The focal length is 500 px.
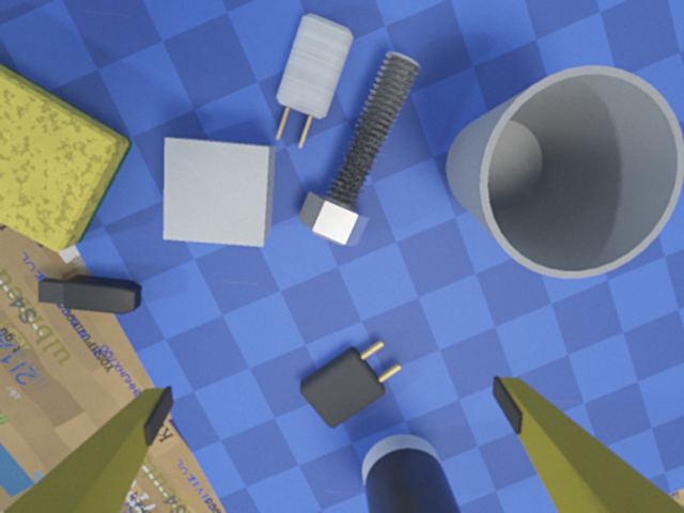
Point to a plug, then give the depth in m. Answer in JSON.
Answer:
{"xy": [345, 385], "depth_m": 0.298}

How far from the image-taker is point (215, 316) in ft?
0.977

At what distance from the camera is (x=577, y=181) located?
25.5 centimetres

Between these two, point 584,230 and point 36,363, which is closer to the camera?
point 584,230

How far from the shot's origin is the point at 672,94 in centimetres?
28.5

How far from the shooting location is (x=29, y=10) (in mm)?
255

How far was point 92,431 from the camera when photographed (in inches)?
12.22

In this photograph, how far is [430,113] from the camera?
27.9 cm

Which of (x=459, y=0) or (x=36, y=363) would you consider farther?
(x=36, y=363)

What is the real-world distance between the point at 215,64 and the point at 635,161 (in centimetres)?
21.1

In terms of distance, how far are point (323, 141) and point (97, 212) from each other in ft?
0.435

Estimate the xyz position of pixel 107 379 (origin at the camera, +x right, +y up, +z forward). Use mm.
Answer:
(-143, -75, 303)

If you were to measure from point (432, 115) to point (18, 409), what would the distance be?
0.995 ft

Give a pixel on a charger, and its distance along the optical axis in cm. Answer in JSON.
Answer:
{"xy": [313, 68], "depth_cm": 25.5}

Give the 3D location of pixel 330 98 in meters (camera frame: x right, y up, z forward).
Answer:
(-0.006, 0.083, 0.263)

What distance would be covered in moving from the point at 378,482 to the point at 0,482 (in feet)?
0.782

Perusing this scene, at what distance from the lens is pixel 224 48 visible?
0.869 feet

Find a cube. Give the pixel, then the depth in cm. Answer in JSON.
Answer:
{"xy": [218, 191], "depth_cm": 23.5}

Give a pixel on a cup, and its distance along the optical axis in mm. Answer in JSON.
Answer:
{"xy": [572, 171], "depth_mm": 260}

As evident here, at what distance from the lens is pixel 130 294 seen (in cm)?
27.6

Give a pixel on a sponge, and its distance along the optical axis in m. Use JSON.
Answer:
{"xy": [52, 162], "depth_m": 0.248}

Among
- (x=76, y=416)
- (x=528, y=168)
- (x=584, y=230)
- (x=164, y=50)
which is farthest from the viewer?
(x=76, y=416)

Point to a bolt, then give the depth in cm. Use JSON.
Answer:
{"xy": [376, 122], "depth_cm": 25.8}
